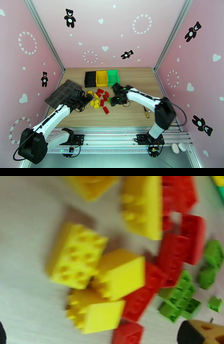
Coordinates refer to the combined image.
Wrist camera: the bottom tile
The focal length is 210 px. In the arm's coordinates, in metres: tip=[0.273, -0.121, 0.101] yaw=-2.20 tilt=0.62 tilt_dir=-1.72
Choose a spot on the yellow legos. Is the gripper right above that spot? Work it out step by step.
Yellow legos: at (78, 253)
Where the gripper would land: (33, 271)
Offset right in the picture ≈ 0.030 m
Offset up in the picture ≈ 0.017 m
Picture right, in the arm's axes = (cos(yaw), sin(yaw)) = (cos(-2.20), sin(-2.20)) = (-0.589, -0.808)
Picture up, in the arm's axes = (-sin(yaw), cos(yaw)) = (0.808, -0.589)
Move = offset right * picture right + offset up * picture up = 0.030 * (-0.589, -0.808) + 0.017 * (0.808, -0.589) = (-0.004, -0.034) m
New position = tip + move = (0.273, -0.121) + (-0.004, -0.034) = (0.269, -0.155) m
Distance to move = sqrt((-0.004)^2 + (-0.034)^2) = 0.034 m
Lined up (within 0.02 m)? 0.034 >= 0.02, so no
